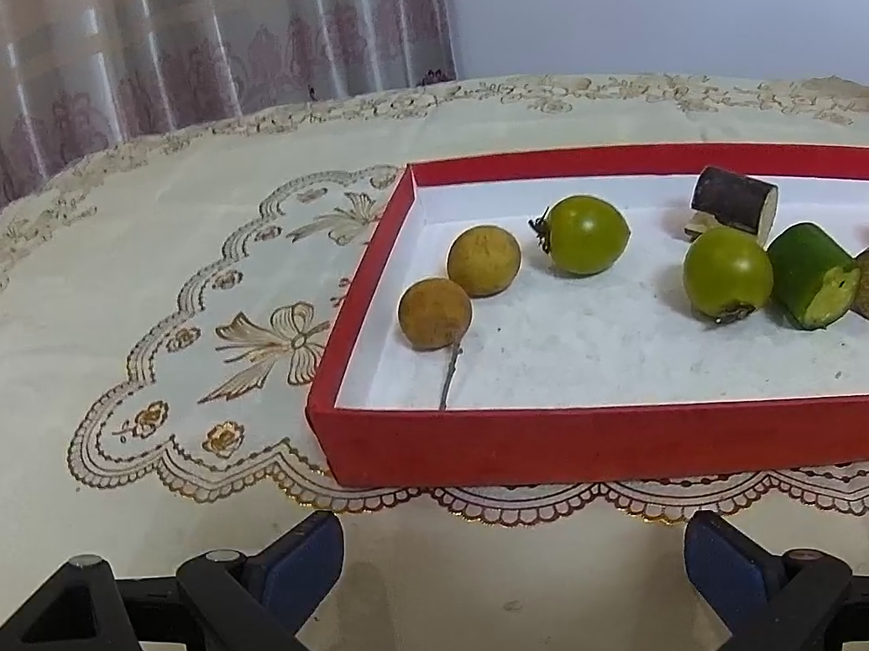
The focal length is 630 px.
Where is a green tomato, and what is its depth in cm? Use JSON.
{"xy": [583, 233], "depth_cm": 25.1}
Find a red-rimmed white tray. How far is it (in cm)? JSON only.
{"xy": [578, 377], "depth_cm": 21.9}
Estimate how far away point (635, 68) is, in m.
1.128
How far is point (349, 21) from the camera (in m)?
1.049
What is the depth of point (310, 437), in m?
0.208
